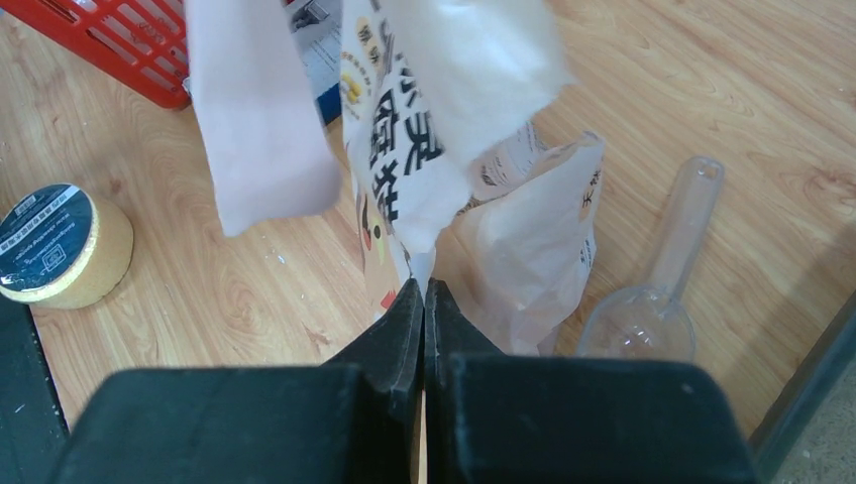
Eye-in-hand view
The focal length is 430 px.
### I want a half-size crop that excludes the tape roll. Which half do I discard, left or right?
left

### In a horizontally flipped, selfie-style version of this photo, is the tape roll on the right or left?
right

